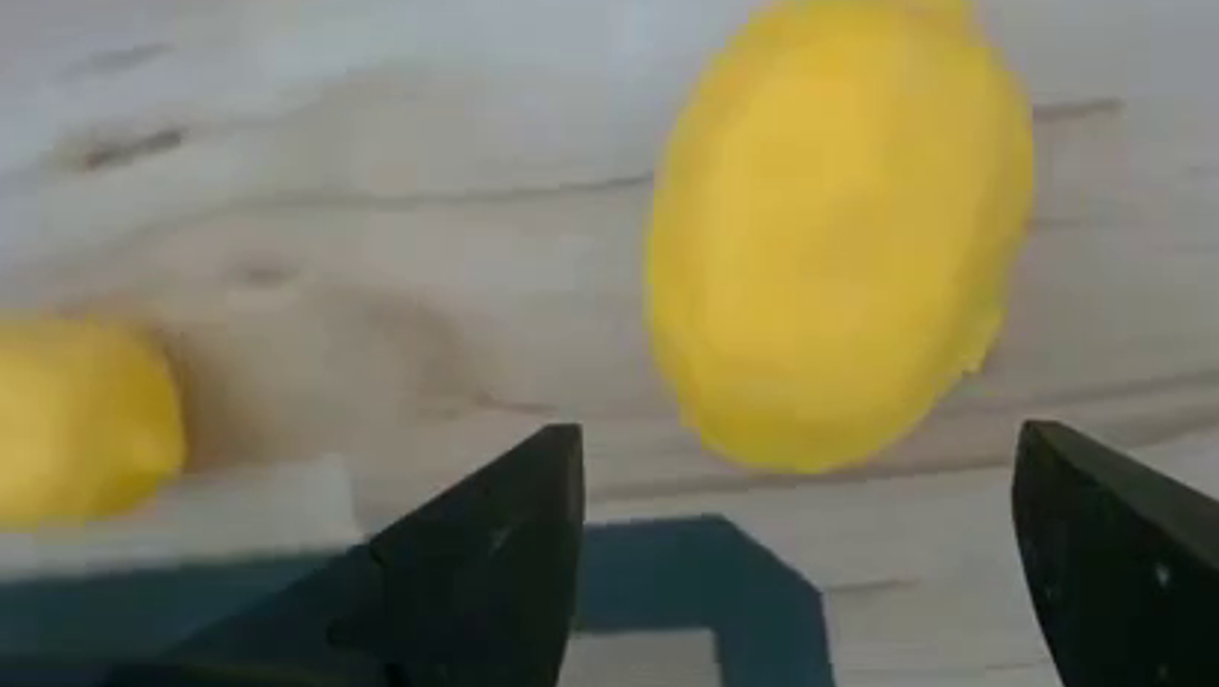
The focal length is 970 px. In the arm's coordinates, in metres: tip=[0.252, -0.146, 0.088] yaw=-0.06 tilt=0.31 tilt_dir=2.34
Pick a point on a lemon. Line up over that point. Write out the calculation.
Lemon: pixel (835, 226)
Where the gripper would land: (844, 378)
Offset right in the picture ≈ -0.001 m
Offset up in the picture ≈ 0.024 m
Picture right, in the arm's axes = (cos(yaw), sin(yaw)) = (cos(-0.06), sin(-0.06)) = (0.998, -0.060)
Picture up, in the arm's axes = (-sin(yaw), cos(yaw)) = (0.060, 0.998)
Move = offset right × picture right + offset up × picture up = -0.001 × (0.998, -0.060) + 0.024 × (0.060, 0.998) = (0.000, 0.024) m
New position = tip + move = (0.252, -0.146) + (0.000, 0.024) = (0.252, -0.122) m
Length of the move = √(0.000² + 0.024²) = 0.024 m
Lined up already (within 0.02 m)? 0.024 ≥ 0.02, so no
